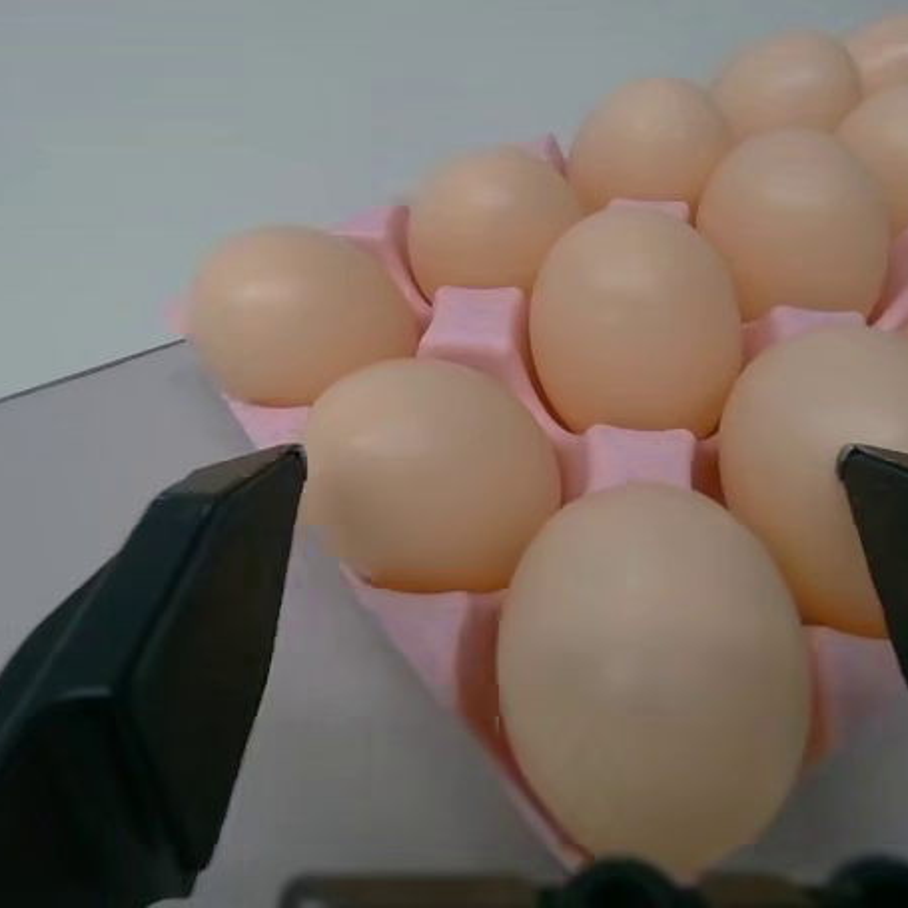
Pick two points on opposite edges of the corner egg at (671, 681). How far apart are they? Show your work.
Real size ≈ 3.9 cm
Edges: (495, 681), (813, 681)
Apparent size = 813 - 495 = 318 px
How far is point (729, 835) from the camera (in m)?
0.09
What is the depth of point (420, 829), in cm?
11.6
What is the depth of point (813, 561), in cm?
10.7
